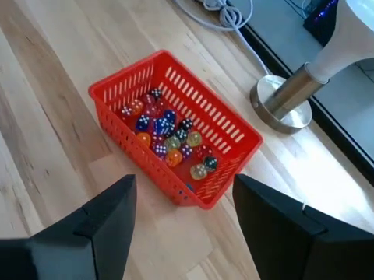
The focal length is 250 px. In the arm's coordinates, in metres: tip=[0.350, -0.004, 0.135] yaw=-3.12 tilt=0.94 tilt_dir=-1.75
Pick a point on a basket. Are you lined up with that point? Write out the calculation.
Basket: pixel (175, 136)
Where the gripper would land if lowered vertically: (134, 242)
Gap right in the image: about 0.037 m
Gap up in the image: about 0.113 m
Image right, in the arm's axes = (cos(yaw), sin(yaw)) = (cos(-3.12), sin(-3.12)) = (-1.000, -0.022)
Image up, in the arm's axes = (-sin(yaw), cos(yaw)) = (0.022, -1.000)
Move = gap right * image right + gap up * image up = 0.037 * (-1.000, -0.022) + 0.113 * (0.022, -1.000) = (-0.035, -0.114) m
Goal = tip + move = (0.350, -0.004) + (-0.035, -0.114) = (0.315, -0.118) m
Length of the move = sqrt((-0.035)^2 + (-0.114)^2) = 0.119 m
Lined up (within 0.02 m)? 0.119 >= 0.02, so no
